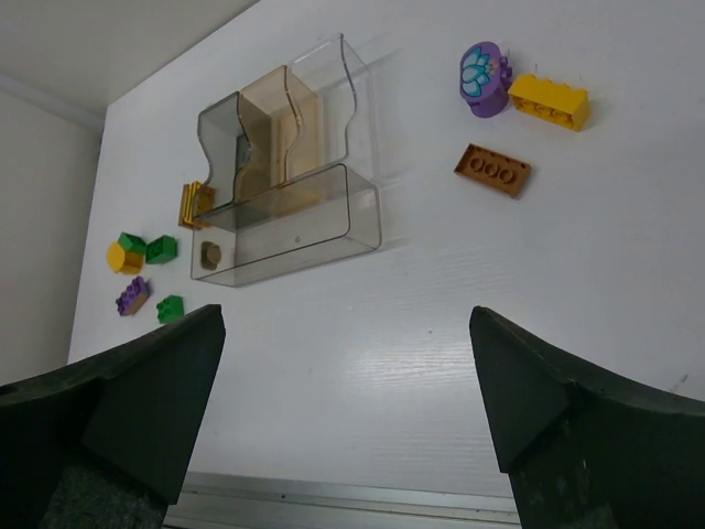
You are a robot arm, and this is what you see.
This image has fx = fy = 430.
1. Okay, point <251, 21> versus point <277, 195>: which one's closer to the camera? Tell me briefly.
Point <277, 195>, it seems.
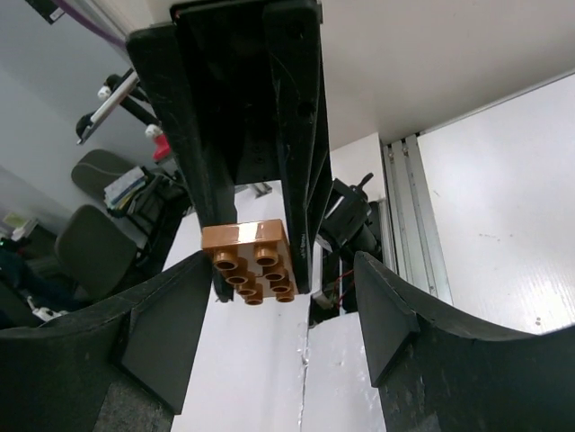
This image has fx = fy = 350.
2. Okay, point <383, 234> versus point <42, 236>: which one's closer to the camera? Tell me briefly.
Point <383, 234>, it seems.
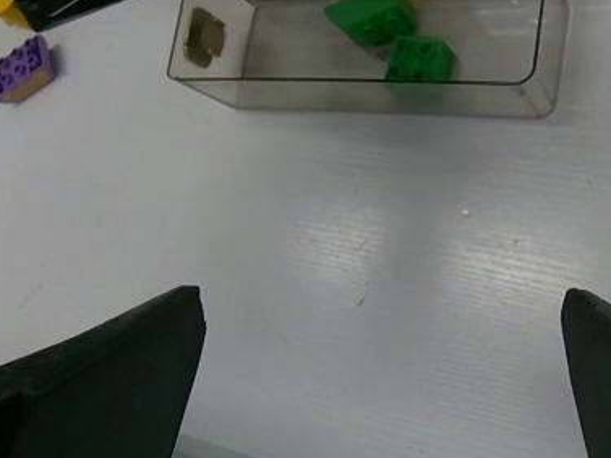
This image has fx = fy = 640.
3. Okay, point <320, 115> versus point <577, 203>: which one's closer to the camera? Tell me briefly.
Point <577, 203>, it seems.
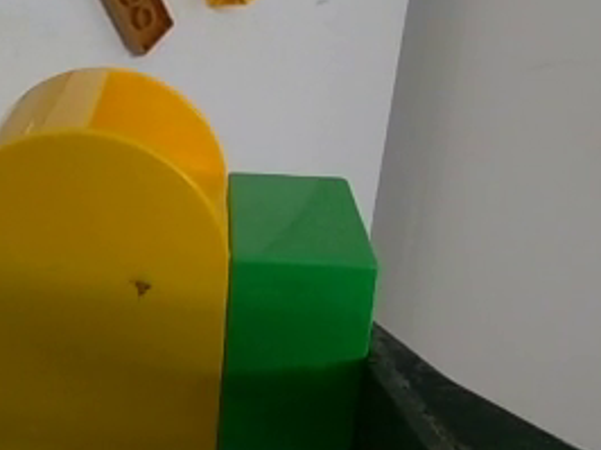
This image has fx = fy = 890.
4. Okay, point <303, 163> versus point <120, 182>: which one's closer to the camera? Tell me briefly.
Point <120, 182>, it seems.
